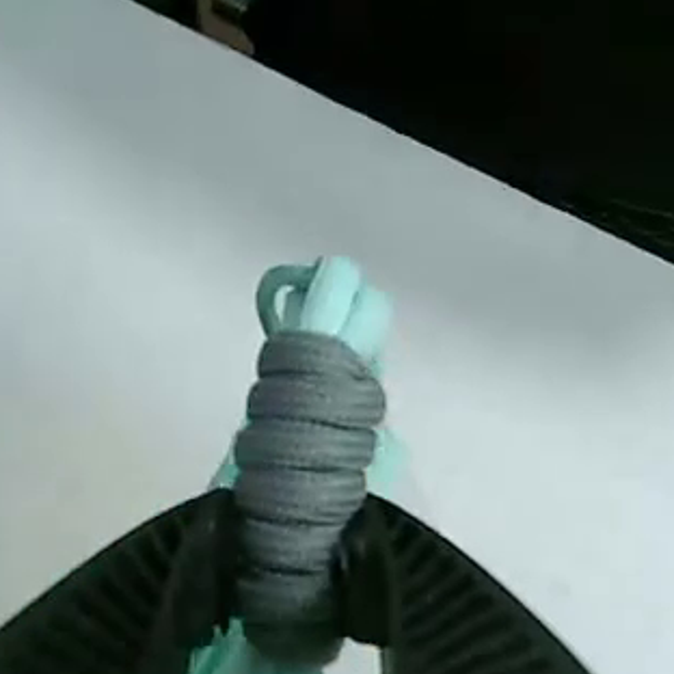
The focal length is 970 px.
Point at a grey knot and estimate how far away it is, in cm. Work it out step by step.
Pixel: (314, 409)
Opposite edges: (236, 486), (357, 508)
Apparent size = sqrt((357 - 236)^2 + (508 - 486)^2) = 123 px
Physical size ≈ 1.7 cm
Distance = focal length * physical size / apparent size = 970 * 1.7 / 123 = 13.4 cm
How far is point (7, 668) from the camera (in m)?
0.095
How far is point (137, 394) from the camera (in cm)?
42.5
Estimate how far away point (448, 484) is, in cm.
42.4
